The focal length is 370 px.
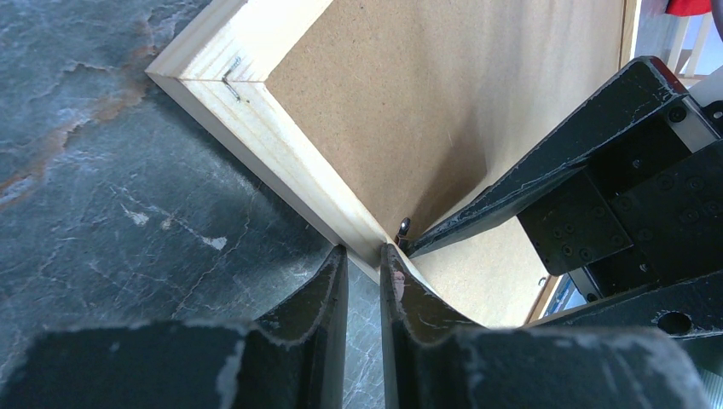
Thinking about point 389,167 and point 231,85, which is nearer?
point 231,85

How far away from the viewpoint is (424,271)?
20.2 cm

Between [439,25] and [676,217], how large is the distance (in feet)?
0.394

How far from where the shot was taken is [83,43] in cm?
7.8

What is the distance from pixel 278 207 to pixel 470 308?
0.190 m

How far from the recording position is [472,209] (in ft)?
0.536

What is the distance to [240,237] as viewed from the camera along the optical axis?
0.398ft

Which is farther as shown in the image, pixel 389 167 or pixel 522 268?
pixel 522 268

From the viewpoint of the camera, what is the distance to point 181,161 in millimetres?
100

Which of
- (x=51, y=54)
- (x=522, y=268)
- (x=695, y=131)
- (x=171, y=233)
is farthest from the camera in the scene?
(x=522, y=268)

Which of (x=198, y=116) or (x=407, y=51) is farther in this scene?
(x=407, y=51)

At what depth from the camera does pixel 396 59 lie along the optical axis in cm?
13.7

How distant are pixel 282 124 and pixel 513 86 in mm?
168

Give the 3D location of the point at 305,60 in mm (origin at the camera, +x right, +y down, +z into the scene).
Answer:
(-18, -43, 108)

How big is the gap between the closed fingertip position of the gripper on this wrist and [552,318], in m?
0.087

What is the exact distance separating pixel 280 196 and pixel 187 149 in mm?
31

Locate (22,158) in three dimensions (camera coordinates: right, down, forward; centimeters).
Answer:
(-7.2, -1.0, 7.7)

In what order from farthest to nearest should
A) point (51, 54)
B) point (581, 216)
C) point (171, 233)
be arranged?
point (581, 216)
point (171, 233)
point (51, 54)

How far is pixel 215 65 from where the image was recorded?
0.082m

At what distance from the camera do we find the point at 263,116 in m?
0.095

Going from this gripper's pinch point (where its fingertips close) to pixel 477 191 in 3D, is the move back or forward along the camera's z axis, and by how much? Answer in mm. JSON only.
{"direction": "forward", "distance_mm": 71}

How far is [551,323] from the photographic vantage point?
0.153 meters

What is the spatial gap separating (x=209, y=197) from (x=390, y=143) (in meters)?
0.072

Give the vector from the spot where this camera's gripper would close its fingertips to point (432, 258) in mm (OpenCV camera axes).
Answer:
(38, 11, 57)

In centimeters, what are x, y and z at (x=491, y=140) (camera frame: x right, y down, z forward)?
(7.3, -3.9, 21.6)

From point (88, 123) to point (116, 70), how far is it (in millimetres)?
14

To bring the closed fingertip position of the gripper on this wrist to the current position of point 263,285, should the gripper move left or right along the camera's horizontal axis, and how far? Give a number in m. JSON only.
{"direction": "left", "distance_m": 0.036}
